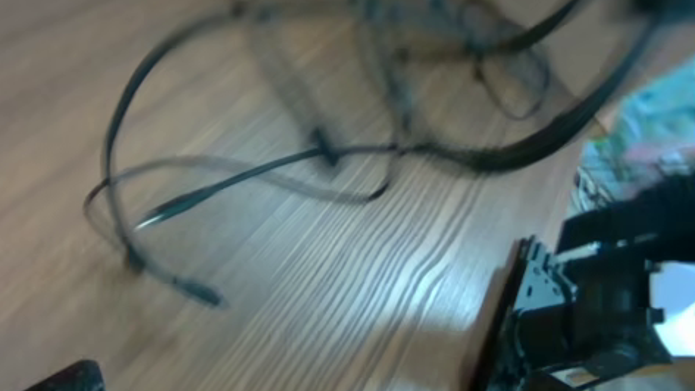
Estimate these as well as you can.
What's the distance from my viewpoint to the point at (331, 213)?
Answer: 46.5 centimetres
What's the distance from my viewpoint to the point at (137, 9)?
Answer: 42.9 centimetres
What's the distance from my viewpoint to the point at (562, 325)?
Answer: 45.9 centimetres
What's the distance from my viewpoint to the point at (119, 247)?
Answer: 34.0 centimetres
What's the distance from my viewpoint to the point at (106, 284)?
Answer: 32.5 centimetres
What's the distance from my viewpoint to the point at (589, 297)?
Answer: 43.5 centimetres
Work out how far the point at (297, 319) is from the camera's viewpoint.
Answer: 40.0 centimetres
